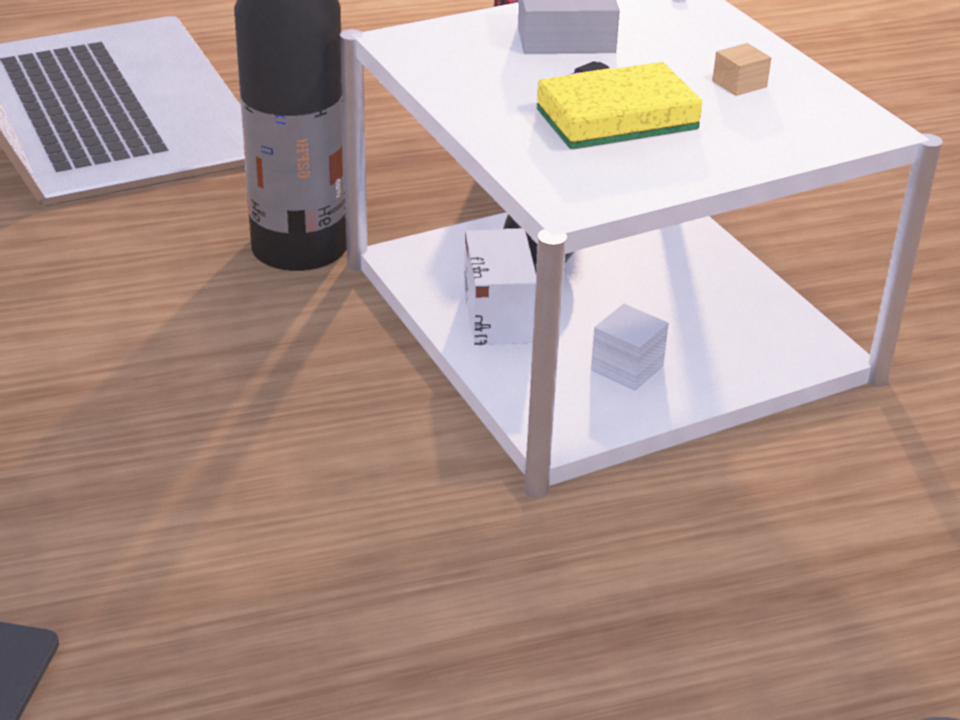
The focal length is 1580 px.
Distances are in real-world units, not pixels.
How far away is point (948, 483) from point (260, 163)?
62.3cm

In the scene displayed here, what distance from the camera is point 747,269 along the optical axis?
1401 mm

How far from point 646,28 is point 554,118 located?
0.655 feet

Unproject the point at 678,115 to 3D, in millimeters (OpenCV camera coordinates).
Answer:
(145, -179, 1158)

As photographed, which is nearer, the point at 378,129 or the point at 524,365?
the point at 524,365

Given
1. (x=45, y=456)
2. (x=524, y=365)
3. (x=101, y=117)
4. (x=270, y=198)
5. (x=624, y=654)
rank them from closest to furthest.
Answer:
(x=624, y=654)
(x=45, y=456)
(x=524, y=365)
(x=270, y=198)
(x=101, y=117)

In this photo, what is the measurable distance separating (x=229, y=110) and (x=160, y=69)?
0.12 metres

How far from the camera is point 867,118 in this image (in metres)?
1.19

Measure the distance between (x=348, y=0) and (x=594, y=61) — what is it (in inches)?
28.05

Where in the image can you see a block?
(568, 26)

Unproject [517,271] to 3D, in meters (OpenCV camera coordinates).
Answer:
(0.030, -0.072, 1.280)

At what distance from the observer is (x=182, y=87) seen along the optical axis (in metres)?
1.66

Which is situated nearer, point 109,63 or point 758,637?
point 758,637

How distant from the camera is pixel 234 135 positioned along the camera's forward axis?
5.192 ft

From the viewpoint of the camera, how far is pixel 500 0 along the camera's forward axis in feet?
4.87

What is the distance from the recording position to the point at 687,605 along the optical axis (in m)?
1.09

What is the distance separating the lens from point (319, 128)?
4.380 feet

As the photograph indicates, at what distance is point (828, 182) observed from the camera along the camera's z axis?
1.15 meters

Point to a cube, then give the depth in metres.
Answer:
(629, 346), 1.237 metres
